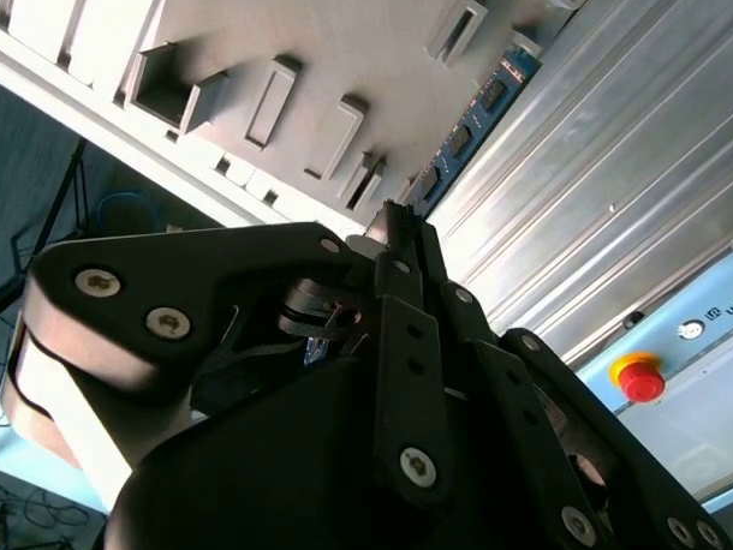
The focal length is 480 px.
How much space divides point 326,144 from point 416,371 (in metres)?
0.25

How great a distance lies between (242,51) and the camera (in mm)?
290

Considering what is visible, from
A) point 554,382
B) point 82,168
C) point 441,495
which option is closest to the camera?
point 441,495

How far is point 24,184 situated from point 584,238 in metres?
1.46

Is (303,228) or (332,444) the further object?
(303,228)

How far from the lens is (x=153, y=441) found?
0.227 feet

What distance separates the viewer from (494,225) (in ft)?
1.13

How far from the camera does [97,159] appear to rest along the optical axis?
1214 mm

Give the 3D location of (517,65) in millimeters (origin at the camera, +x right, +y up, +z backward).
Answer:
(46, 64, -145)

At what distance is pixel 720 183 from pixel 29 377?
38.3 centimetres

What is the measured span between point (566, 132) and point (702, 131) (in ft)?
0.28

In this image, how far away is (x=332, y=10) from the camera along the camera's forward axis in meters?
0.27

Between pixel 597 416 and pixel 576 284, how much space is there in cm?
28.2

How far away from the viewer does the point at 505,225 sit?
0.34 m

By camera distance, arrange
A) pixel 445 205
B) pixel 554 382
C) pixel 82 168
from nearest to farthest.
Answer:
1. pixel 554 382
2. pixel 445 205
3. pixel 82 168

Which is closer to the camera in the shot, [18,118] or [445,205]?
[445,205]

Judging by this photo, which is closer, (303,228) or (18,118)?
(303,228)

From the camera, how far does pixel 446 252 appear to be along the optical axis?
36.0 cm

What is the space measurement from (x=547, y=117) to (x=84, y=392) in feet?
0.99

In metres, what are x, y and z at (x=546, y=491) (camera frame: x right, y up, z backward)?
(0.028, -0.033, -0.072)

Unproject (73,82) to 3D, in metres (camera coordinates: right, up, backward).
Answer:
(-0.196, 0.130, -0.317)

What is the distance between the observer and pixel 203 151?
33.6 cm

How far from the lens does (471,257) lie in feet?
1.18
